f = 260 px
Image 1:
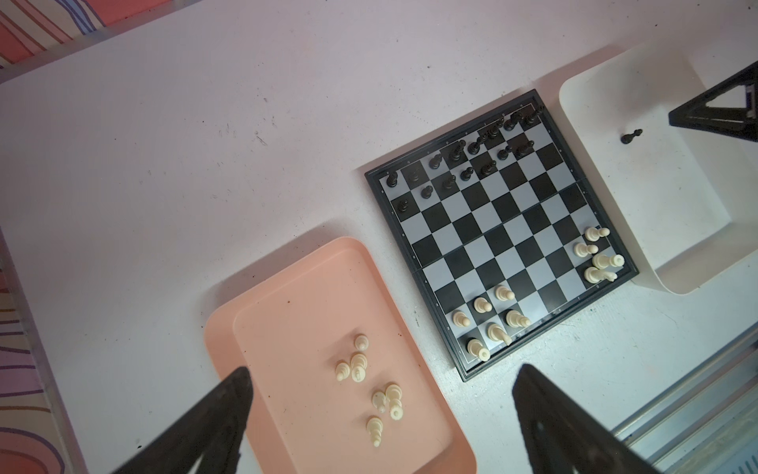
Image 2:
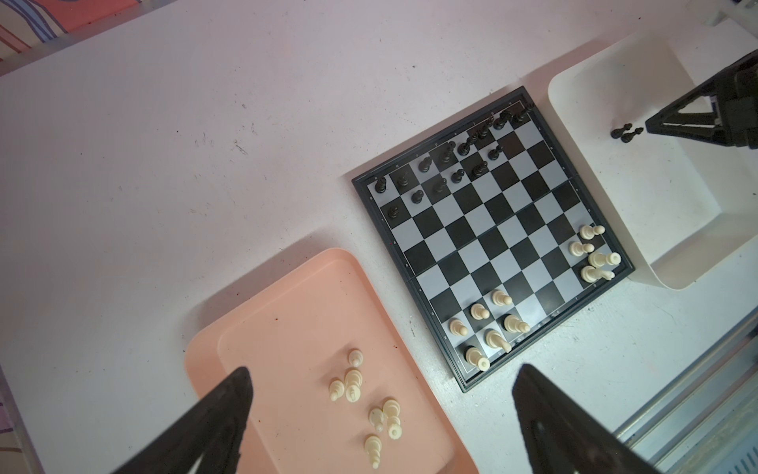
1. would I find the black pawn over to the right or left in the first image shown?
Right
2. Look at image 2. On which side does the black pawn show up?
Right
